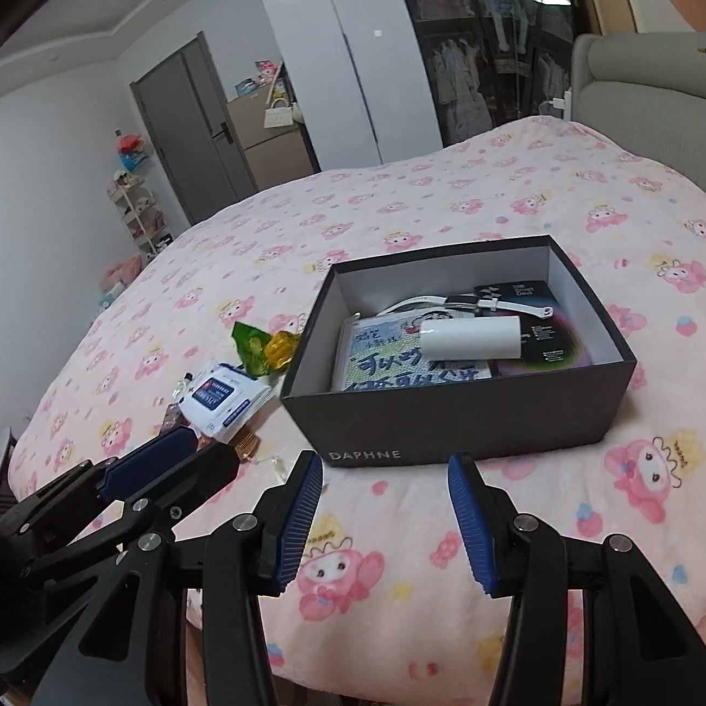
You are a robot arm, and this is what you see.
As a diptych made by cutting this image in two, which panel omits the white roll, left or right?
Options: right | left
left
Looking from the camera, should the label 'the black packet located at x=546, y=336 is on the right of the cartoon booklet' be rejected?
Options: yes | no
no
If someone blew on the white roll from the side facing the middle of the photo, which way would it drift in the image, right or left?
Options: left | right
right
